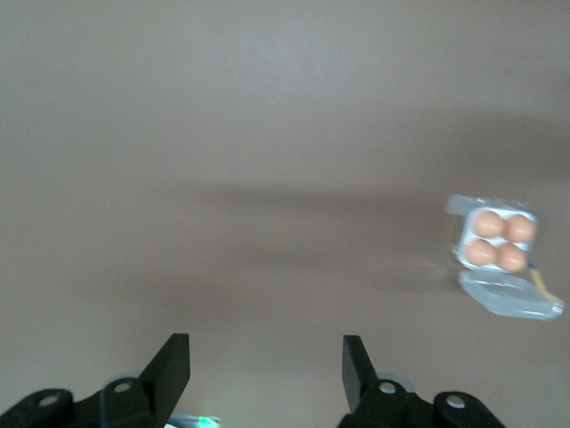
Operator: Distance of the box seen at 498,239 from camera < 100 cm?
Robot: yes
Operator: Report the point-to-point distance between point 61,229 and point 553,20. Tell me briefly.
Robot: It's about 77.1 cm.
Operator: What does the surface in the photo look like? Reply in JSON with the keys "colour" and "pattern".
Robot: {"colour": "grey", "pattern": "plain"}
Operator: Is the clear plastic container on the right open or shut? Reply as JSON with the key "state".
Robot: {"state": "open"}
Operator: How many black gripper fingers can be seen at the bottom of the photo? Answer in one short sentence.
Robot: There are two black gripper fingers.
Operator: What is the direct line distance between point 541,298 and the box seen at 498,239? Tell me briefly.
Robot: Close to 9.8 cm.
